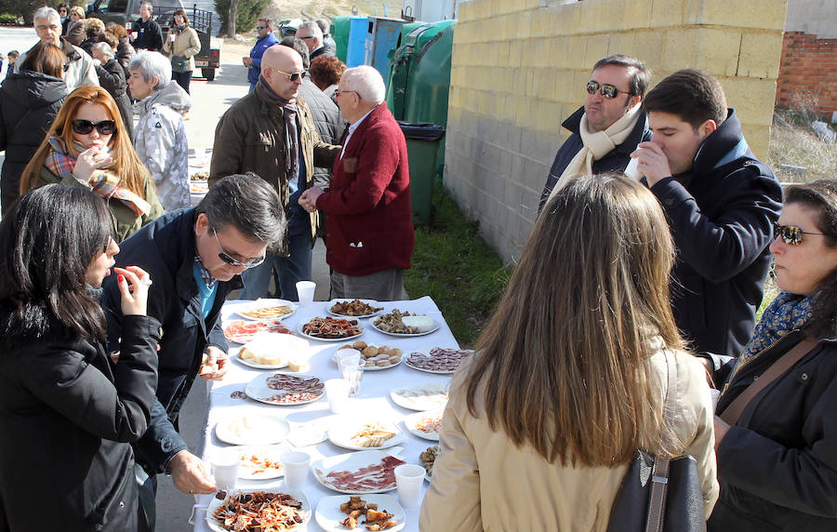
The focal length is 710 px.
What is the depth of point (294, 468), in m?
2.160
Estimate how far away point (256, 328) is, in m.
3.559
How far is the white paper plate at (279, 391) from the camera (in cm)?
284.8
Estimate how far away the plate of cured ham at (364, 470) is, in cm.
229.9
